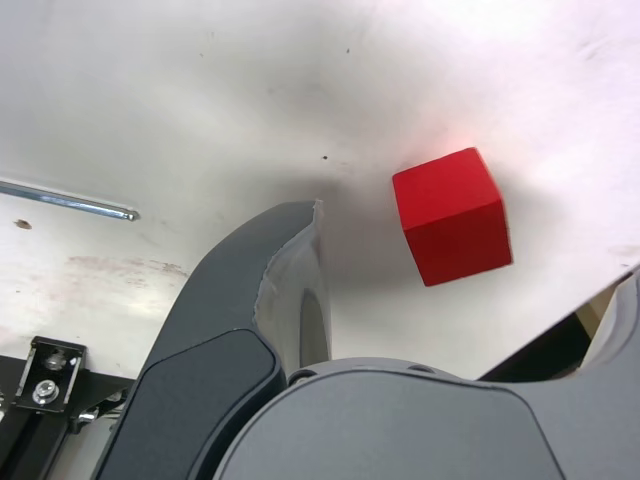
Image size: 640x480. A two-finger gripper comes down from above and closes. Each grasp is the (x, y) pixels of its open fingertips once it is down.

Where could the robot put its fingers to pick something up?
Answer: [[381, 224], [513, 182]]

